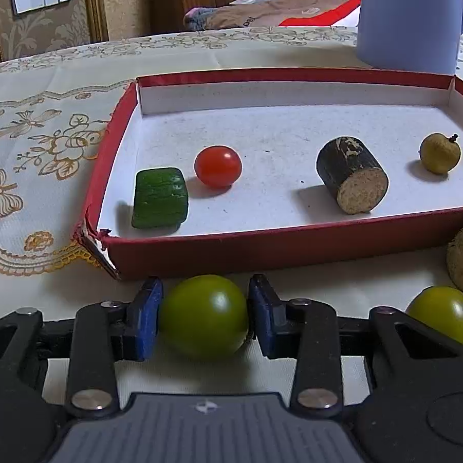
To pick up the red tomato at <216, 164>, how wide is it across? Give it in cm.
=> Roughly 2.7 cm.
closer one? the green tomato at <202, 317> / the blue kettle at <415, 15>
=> The green tomato is closest.
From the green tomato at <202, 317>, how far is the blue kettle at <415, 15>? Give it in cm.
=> Best guess: 45.5 cm.
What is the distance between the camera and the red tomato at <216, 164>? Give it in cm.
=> About 22.5 cm from the camera.
